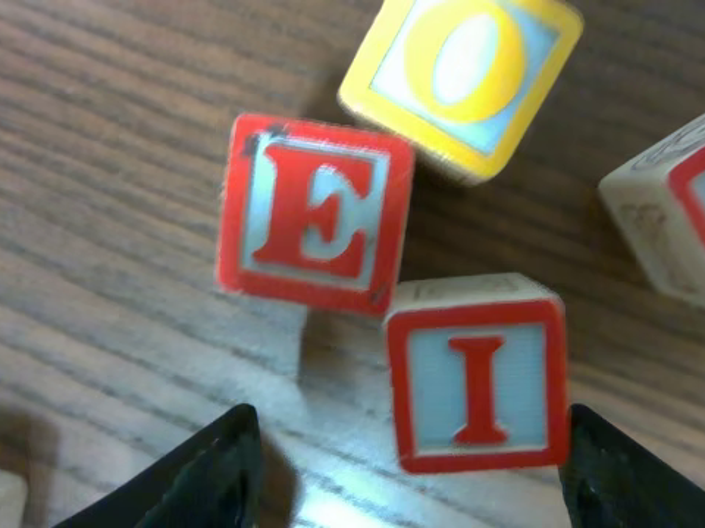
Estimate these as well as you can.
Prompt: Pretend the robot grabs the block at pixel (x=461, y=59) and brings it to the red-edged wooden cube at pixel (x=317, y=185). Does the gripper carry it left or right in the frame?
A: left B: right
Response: A: left

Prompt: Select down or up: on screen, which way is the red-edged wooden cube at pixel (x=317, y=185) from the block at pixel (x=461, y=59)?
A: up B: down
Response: B: down

